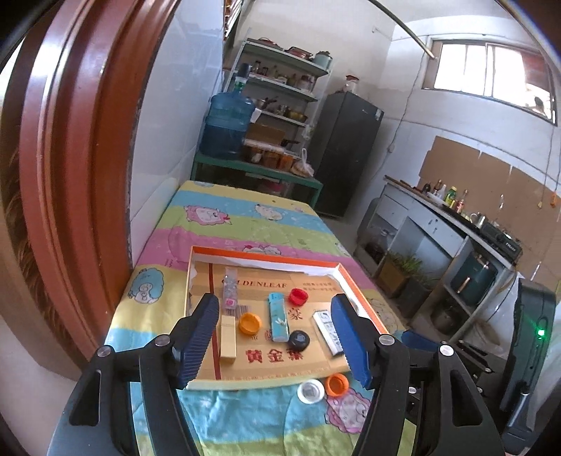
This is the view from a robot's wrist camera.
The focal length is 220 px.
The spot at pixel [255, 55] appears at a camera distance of 1814 mm.
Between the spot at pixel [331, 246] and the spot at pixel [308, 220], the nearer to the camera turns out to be the spot at pixel [331, 246].
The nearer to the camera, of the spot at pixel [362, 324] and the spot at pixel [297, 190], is the spot at pixel [362, 324].
